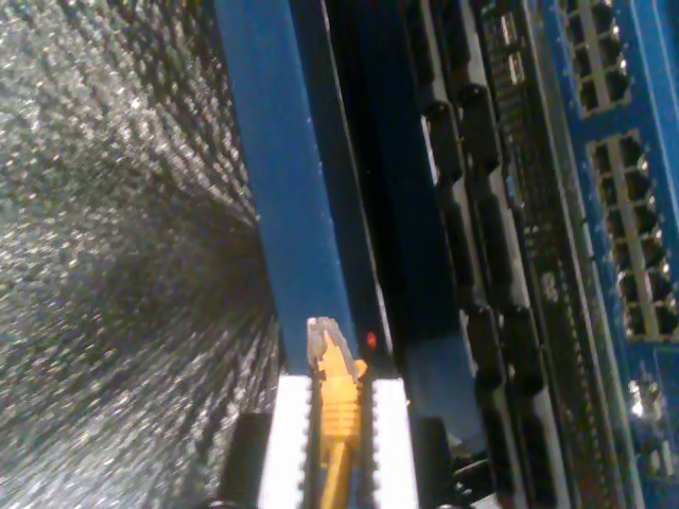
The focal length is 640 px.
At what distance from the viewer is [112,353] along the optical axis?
36.2cm

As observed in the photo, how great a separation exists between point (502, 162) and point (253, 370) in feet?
0.65

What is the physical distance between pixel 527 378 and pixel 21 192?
0.28 metres

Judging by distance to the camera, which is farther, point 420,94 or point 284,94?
point 284,94

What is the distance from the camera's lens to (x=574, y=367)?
302 mm

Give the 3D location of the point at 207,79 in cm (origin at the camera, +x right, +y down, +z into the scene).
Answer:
(-8.6, -10.7, 40.1)

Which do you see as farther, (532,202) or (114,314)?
(114,314)

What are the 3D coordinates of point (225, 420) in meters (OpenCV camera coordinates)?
(-0.073, 0.101, 0.388)

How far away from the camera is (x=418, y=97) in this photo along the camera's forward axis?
1.152 feet

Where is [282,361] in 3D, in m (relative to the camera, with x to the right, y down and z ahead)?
(-0.041, 0.070, 0.413)

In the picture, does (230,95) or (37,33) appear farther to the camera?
(230,95)

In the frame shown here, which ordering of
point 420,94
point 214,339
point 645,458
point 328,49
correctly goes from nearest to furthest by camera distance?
1. point 645,458
2. point 420,94
3. point 214,339
4. point 328,49

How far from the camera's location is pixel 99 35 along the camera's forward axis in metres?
0.37

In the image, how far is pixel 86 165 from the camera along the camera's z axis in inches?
14.23

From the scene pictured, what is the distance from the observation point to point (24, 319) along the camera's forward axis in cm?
34.0

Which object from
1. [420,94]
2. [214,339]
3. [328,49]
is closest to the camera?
[420,94]

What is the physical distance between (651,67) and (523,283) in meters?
0.11

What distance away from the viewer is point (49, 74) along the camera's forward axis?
35.2cm

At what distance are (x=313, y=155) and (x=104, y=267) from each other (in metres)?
0.17

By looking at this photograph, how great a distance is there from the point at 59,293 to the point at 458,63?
0.24m

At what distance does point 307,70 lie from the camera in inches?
18.08

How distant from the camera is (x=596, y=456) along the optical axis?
11.78 inches

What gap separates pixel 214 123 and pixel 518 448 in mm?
257
